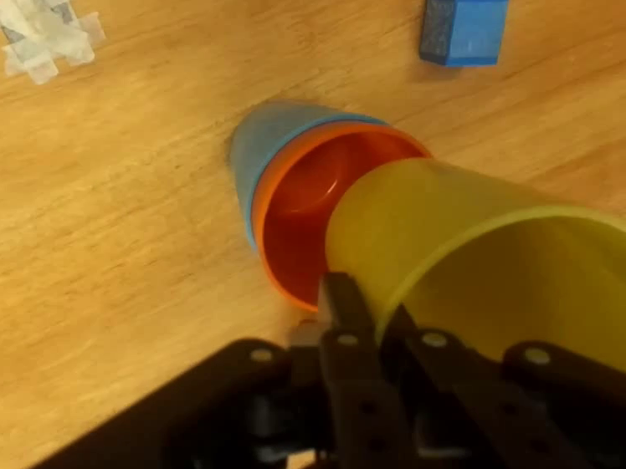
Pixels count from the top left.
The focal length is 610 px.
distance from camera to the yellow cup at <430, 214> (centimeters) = 15.8
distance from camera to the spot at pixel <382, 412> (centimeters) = 9.8
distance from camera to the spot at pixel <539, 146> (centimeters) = 38.3
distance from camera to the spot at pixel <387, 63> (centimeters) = 33.0
